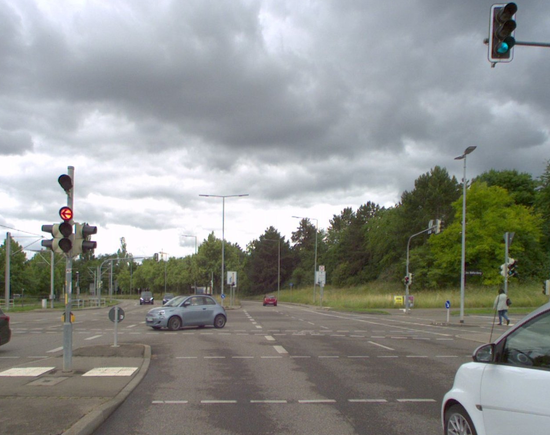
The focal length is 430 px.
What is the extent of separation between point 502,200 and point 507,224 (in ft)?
13.7

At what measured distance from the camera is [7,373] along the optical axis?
23.6 feet

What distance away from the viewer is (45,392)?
19.1ft

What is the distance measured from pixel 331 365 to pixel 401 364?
153cm

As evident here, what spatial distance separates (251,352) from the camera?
10.6m

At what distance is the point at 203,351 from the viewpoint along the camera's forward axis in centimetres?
1057

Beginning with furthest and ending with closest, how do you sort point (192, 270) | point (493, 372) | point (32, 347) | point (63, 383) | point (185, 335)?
point (192, 270), point (185, 335), point (32, 347), point (63, 383), point (493, 372)

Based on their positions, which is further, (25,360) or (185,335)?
(185,335)

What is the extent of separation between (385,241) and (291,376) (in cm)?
5969

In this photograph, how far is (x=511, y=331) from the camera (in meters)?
3.19

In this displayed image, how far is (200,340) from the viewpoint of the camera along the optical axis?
13043 mm

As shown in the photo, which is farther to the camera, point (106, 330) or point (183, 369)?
point (106, 330)

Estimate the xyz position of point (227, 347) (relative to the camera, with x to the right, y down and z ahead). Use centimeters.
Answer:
(-132, 352, 1128)

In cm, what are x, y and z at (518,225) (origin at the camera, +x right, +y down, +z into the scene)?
(2413, 119, 4617)

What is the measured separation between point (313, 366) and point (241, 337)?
19.4 ft

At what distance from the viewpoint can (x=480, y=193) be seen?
50.7 m

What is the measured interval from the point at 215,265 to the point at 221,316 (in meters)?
43.3

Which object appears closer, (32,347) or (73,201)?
(73,201)

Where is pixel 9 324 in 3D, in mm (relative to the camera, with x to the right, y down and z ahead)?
(-6930, 2690, 10148)

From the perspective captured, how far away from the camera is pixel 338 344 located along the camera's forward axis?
1218 centimetres

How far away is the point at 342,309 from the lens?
3696 centimetres

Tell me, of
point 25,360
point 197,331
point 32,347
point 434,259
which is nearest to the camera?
point 25,360

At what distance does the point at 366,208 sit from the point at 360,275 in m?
11.0
